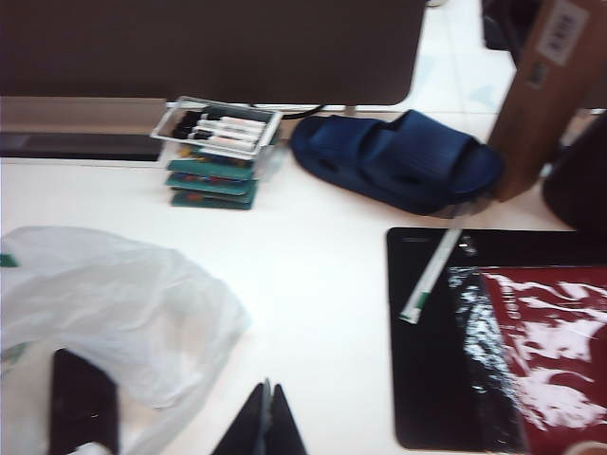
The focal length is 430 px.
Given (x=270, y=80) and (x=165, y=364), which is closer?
(x=165, y=364)

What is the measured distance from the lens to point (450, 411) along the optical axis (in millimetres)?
464

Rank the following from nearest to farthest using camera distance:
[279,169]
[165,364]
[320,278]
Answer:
[165,364], [320,278], [279,169]

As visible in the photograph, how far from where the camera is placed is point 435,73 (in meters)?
0.846

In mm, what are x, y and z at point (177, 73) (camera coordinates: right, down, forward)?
(-222, -259, 734)

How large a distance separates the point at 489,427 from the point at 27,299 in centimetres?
47.4

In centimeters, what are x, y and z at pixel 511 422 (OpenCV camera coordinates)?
(21.2, 20.6, 45.4)

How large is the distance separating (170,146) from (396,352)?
51.0 centimetres

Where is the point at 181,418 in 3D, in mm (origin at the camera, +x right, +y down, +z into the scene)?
(-139, 211, 474)

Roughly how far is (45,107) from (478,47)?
0.841 metres

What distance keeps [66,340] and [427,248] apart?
0.440 meters

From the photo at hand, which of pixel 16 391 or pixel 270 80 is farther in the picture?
pixel 270 80

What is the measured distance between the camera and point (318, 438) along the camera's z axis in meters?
0.456

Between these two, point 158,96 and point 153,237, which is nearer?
point 153,237

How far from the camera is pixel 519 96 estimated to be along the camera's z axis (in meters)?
0.537

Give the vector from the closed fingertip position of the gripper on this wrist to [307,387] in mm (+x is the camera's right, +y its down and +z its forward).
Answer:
(8, 145, 393)

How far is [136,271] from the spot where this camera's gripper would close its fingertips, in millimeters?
414

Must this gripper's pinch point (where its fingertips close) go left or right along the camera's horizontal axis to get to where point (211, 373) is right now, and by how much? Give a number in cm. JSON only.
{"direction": "left", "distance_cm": 10.2}

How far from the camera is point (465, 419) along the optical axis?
1.504 ft

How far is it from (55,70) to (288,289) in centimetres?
57.0

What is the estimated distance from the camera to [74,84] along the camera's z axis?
0.768 meters

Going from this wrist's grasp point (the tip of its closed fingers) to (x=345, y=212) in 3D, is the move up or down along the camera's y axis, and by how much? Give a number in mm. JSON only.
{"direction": "up", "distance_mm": 57}

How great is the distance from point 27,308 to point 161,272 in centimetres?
12.9

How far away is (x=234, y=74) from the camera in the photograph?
2.384 feet

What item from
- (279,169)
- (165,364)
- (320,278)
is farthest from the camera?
(279,169)

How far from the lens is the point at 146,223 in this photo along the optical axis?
647 millimetres

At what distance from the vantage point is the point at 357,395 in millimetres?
480
